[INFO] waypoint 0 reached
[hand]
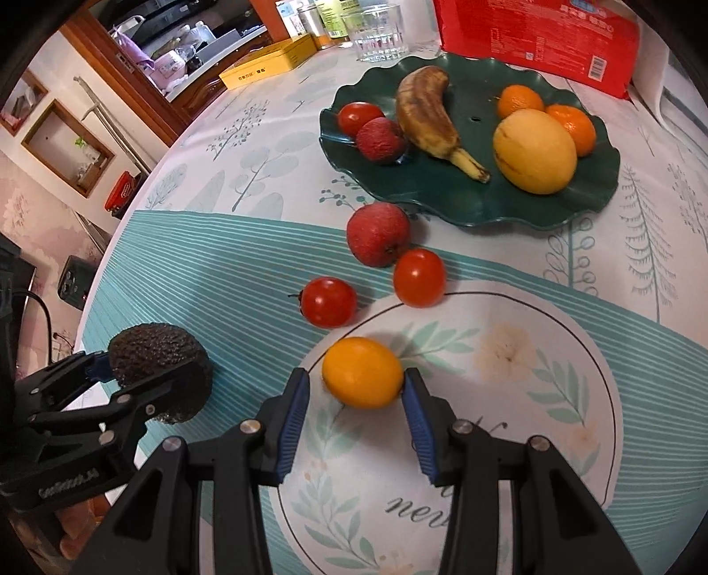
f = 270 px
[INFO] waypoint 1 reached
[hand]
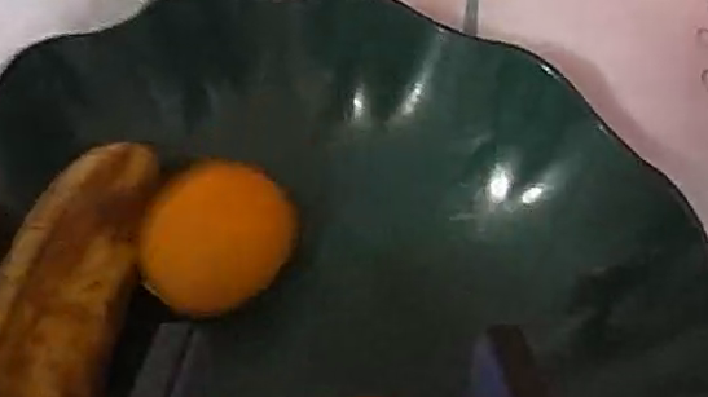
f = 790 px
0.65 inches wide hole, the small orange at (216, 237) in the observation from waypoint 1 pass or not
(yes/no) No.
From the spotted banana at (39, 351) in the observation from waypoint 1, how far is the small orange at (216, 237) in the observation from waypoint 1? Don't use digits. Two inches.
